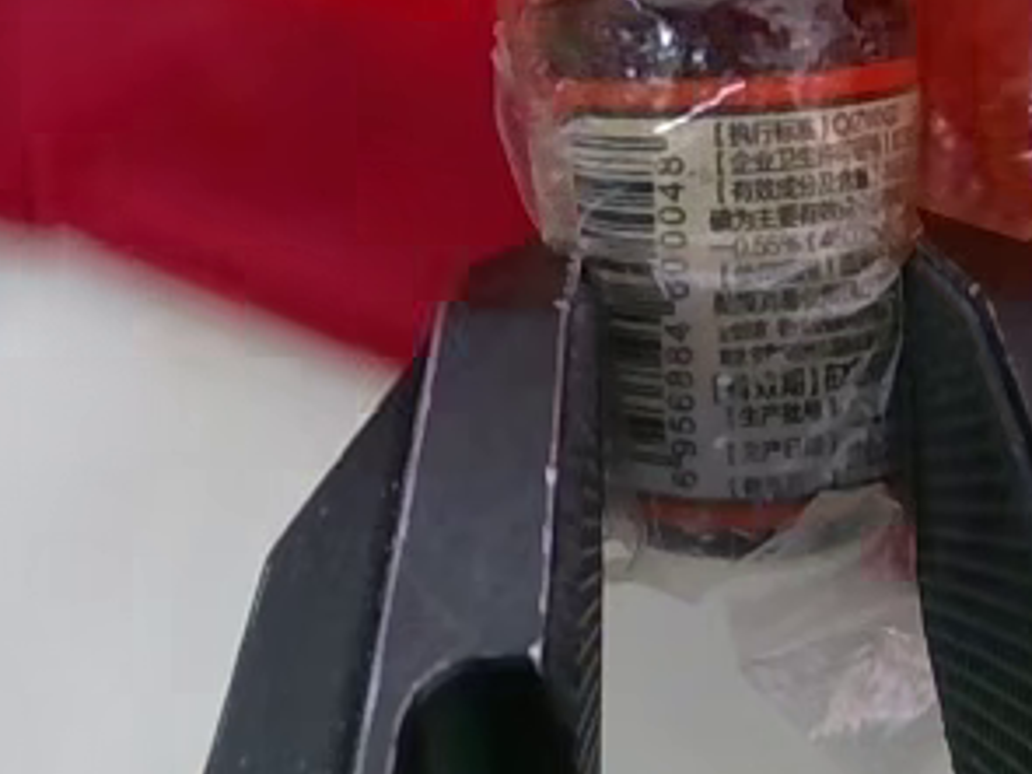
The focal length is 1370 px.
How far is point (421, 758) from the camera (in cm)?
5.8
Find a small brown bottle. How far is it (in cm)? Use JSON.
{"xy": [725, 47], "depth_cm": 8.0}
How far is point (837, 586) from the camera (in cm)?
9.3
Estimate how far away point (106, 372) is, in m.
0.141
